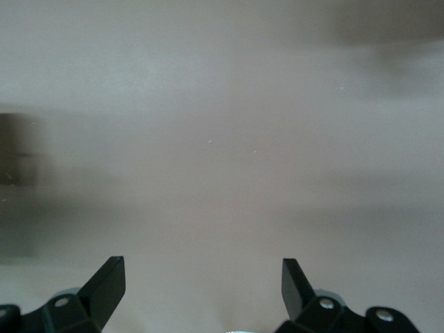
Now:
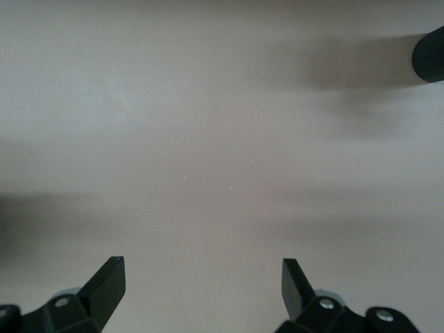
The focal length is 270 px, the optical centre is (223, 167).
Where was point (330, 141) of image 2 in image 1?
[359, 100]
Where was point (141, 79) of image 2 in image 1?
[165, 43]
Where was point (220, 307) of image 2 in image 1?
[246, 267]
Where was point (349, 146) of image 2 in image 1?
[379, 105]
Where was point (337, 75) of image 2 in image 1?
[369, 29]
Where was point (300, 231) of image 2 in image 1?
[325, 194]
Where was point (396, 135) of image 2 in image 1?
[433, 92]
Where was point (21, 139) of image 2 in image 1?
[56, 106]
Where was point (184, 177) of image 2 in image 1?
[210, 141]
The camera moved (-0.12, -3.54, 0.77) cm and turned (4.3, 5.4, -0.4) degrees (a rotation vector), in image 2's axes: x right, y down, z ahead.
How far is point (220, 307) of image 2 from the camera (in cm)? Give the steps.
Match in image 1: (246, 267)
Lens distortion: small
Without the rotation = (246, 267) rotated by (-4.3, -5.4, 0.4) degrees = (220, 290)
Disparity in y = 290 - 307 = -17 px
Pixels from centre = 290 - 167 = 123 px
Depth = (focal length * move down - pixels from centre * move ahead) / disparity = (270 * (-3.54) - 123 * 0.77) / (-17) = (-955.8 - 94.71) / (-17) = -1050.51 / (-17) = 61.8 cm
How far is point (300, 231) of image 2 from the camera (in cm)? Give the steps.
Match in image 1: (325, 194)
Lens distortion: small
Without the rotation = (325, 194) rotated by (-4.3, -5.4, 0.4) degrees = (297, 214)
Disparity in y = 214 - 231 = -17 px
Pixels from centre = 214 - 167 = 47 px
Depth = (focal length * move down - pixels from centre * move ahead) / disparity = (270 * (-3.54) - 47 * 0.77) / (-17) = (-955.8 - 36.19) / (-17) = -991.99 / (-17) = 58.4 cm
